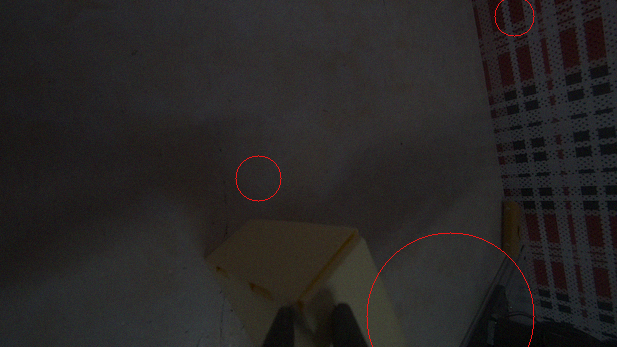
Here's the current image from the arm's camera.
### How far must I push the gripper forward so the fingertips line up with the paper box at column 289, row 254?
2.7 cm

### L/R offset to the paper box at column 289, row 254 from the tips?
Left: 0.9 cm

